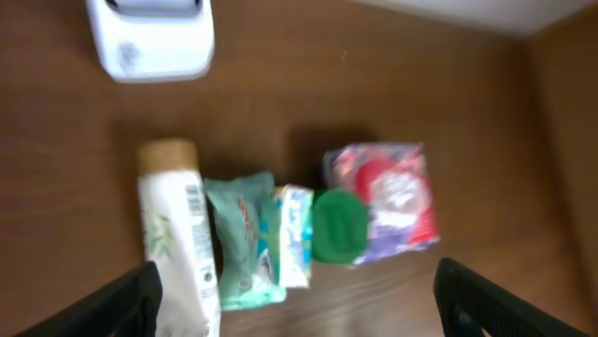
Question: Work out how far the small blue-and-white packet located at (292, 234) is from the camera's viewpoint.
Answer: about 0.230 m

Question: Work out how far the point at (153, 283) is from the camera's viewpoint.
Answer: about 0.091 m

Question: Work out how far the point at (220, 39) is from the camera's viewpoint.
Answer: about 0.335 m

Question: Work out how far the point at (105, 128) is from the camera's viewpoint.
Answer: about 0.268 m

Question: Work out how far the point at (277, 233) is from the camera's viewpoint.
Answer: about 0.227 m

Question: Work out how far the point at (78, 119) is from the camera's viewpoint.
Answer: about 0.260 m

